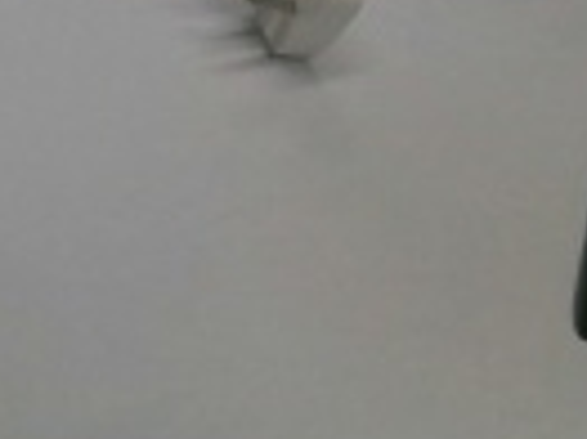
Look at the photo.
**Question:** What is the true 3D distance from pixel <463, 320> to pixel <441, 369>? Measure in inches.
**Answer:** 0.8 in

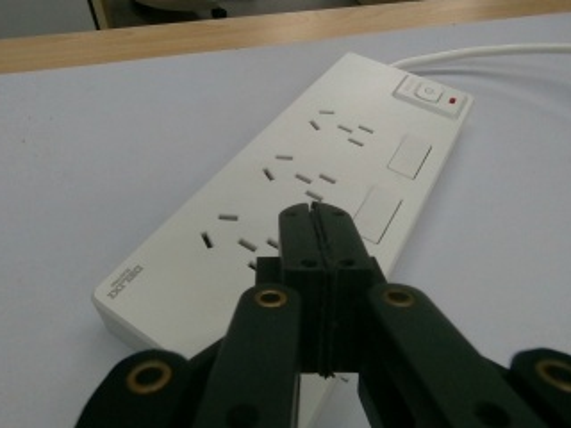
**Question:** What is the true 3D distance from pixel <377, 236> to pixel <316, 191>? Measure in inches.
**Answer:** 1.3 in

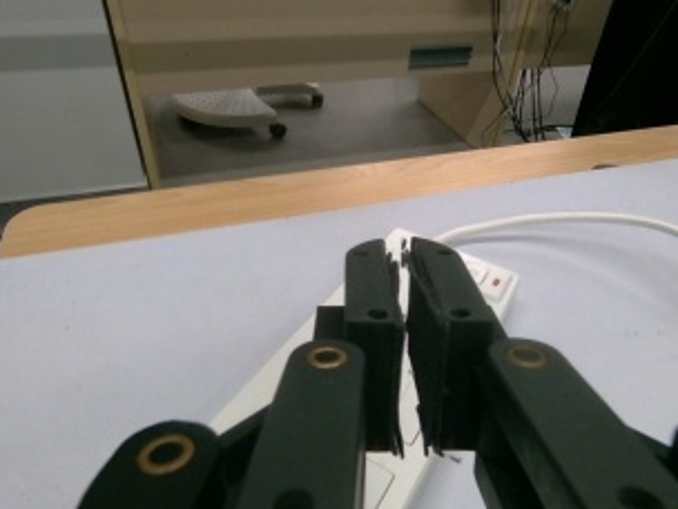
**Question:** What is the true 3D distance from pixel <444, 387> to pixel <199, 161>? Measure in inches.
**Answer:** 62.6 in

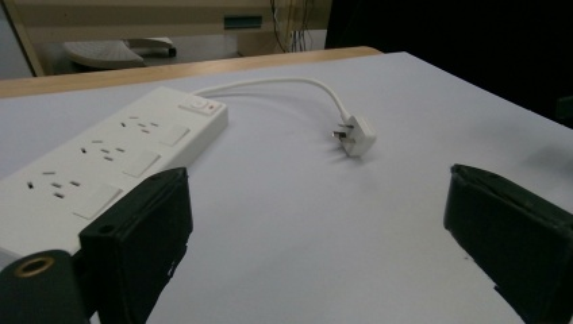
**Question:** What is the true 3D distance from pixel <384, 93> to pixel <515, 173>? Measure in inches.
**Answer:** 8.2 in

